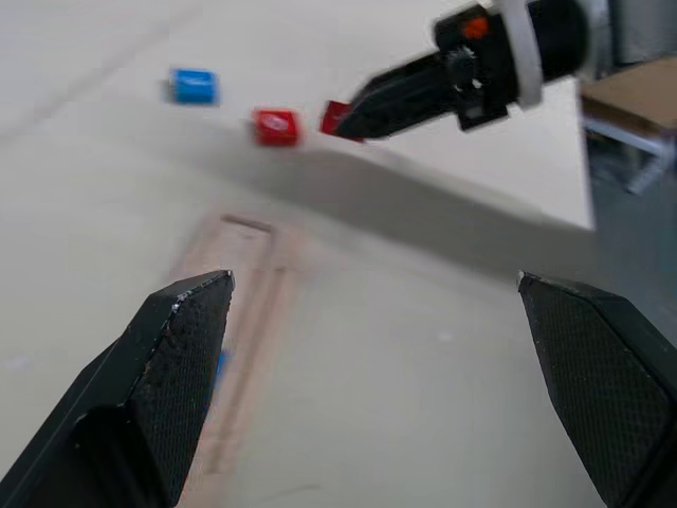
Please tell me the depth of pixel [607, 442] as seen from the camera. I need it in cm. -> 6.9cm from the camera.
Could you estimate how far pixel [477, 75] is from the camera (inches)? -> 8.6in from the camera.
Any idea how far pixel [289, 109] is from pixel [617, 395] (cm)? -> Looks like 29.6cm.
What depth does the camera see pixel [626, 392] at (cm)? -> I'd say 6.4cm.
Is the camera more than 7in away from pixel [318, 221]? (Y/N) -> Y
